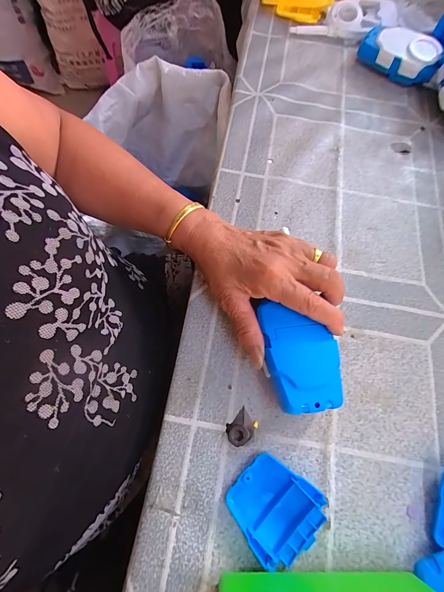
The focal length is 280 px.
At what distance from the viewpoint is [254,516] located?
0.706ft

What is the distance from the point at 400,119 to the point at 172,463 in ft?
1.471

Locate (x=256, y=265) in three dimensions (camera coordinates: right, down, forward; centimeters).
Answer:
(2.7, -2.4, 22.2)

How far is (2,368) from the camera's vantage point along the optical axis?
147 millimetres

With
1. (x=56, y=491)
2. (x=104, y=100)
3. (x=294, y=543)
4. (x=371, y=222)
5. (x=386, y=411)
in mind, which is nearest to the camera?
(x=56, y=491)

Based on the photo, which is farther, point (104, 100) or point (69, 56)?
point (69, 56)

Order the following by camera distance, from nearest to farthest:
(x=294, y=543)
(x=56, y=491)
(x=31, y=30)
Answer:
(x=56, y=491) → (x=294, y=543) → (x=31, y=30)

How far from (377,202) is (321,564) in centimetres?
33.1

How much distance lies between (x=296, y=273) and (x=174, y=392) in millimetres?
145

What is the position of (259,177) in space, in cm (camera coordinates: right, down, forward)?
(4.3, -13.7, 31.9)

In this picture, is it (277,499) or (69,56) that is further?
(69,56)

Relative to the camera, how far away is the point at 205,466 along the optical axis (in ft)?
0.740

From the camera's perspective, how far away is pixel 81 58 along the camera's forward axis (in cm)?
104.1

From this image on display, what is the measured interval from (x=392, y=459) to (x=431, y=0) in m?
0.551

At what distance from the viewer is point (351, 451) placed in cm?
23.2

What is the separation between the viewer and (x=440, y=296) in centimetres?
27.2

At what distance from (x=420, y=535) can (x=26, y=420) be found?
28.6cm

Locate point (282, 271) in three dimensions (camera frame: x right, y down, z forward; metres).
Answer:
(0.048, -0.020, 0.220)

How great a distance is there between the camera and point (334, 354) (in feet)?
0.739

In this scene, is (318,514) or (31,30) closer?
(318,514)

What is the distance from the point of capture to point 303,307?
21.8 centimetres

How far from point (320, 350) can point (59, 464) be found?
0.635 ft

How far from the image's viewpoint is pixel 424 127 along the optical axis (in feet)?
1.089
